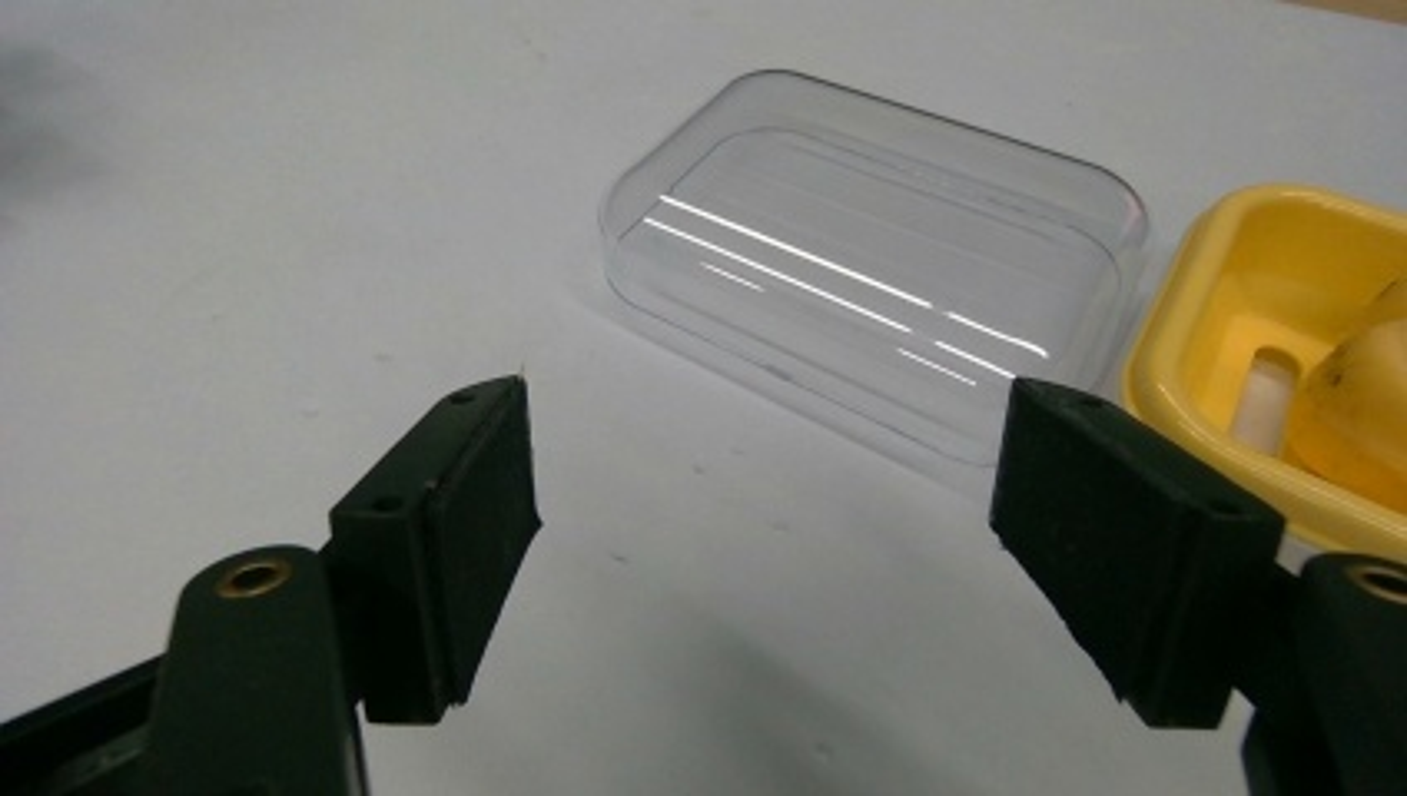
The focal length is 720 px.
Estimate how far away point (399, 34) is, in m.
0.29
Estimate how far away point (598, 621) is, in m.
0.14
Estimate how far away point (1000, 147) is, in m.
0.24
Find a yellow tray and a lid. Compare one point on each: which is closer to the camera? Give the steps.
Yellow tray: pixel (1292, 257), depth ≈ 16.9 cm
Lid: pixel (877, 257), depth ≈ 20.6 cm
Comparison: 16.9 < 20.6
Closer to the camera: yellow tray
